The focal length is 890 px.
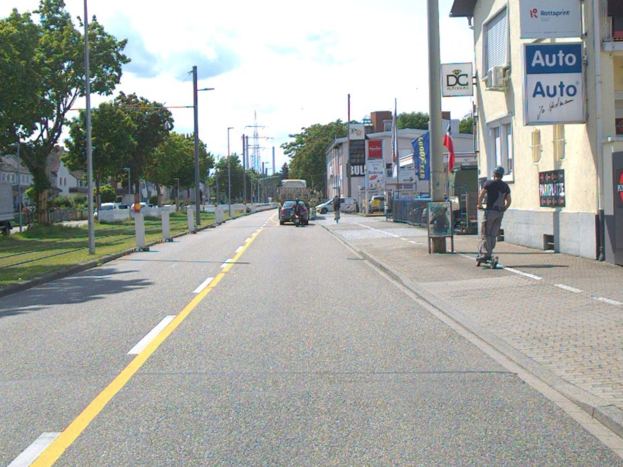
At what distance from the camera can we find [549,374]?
7.58 meters

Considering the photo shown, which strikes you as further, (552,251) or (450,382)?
(552,251)

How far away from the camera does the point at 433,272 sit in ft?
57.0

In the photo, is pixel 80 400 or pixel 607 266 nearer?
pixel 80 400

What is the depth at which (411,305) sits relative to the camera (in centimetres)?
1290

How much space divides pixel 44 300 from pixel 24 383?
24.6ft

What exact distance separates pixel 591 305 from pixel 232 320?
15.3 ft

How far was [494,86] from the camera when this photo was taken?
2434 cm

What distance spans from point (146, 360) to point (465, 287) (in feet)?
24.7

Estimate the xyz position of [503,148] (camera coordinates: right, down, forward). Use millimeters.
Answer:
(5577, -2362, 25684)

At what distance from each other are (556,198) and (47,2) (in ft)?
142

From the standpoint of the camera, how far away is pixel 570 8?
59.4 ft

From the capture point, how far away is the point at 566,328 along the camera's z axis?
9.85m

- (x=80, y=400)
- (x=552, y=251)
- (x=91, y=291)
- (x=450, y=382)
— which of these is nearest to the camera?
(x=80, y=400)

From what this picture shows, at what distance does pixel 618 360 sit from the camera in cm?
794

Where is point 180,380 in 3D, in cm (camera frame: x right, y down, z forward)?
(-109, 117, 744)

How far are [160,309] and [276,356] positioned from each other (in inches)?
170

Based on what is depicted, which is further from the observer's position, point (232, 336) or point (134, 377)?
point (232, 336)

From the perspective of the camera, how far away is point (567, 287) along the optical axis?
13.5m

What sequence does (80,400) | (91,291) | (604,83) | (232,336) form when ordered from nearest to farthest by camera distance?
(80,400) < (232,336) < (91,291) < (604,83)

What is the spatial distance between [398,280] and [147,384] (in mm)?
10263

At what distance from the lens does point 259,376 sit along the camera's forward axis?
7.52m

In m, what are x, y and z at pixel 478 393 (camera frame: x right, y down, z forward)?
(1.28, 1.17, 6.86)
